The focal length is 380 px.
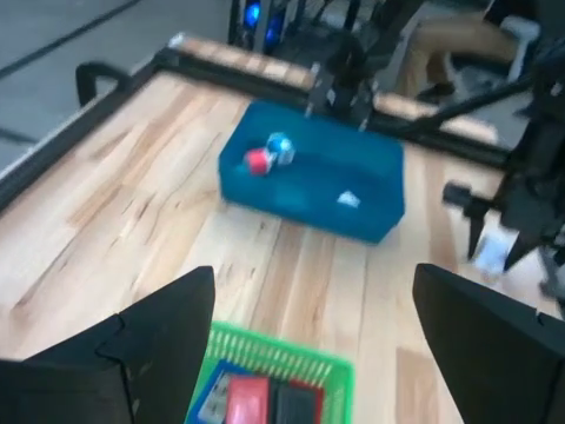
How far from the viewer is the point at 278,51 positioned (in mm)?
2800

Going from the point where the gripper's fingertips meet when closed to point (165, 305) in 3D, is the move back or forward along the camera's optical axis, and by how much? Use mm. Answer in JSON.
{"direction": "back", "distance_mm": 32}

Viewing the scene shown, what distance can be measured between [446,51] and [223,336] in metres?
2.666

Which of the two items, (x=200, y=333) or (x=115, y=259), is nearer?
(x=200, y=333)

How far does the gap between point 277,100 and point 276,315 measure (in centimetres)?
48.3

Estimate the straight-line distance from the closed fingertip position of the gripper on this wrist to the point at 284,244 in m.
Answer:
0.410

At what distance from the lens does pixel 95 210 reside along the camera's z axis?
19.53 inches

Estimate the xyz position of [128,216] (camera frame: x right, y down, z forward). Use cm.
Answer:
(-20.2, 0.5, 50.1)

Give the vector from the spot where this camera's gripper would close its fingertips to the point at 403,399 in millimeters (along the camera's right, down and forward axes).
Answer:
(116, 177, 285)

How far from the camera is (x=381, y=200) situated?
61.1cm

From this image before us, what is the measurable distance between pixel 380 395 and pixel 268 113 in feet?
1.471

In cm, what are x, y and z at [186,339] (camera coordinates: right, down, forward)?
(-2.1, 2.8, 8.2)

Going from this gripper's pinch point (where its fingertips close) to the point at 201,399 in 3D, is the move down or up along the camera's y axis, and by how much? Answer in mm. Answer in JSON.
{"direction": "down", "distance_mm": 151}

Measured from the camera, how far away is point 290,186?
0.501m

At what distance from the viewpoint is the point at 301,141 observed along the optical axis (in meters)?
0.654

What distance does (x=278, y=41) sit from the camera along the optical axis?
276.6 centimetres

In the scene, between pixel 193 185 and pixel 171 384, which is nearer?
pixel 171 384

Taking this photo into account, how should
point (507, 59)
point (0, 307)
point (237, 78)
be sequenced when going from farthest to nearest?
point (507, 59) → point (237, 78) → point (0, 307)

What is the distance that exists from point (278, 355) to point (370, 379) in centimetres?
11.6

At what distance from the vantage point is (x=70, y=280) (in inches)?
16.44

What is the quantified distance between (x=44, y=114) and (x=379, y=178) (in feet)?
6.813

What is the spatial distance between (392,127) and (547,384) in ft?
2.408

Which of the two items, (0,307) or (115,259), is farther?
(115,259)

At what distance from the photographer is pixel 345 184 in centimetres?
63.2

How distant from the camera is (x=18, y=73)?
2293 millimetres

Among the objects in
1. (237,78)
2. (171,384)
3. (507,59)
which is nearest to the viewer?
(171,384)

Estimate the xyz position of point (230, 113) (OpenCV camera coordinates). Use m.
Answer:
(-0.100, -0.188, 0.732)
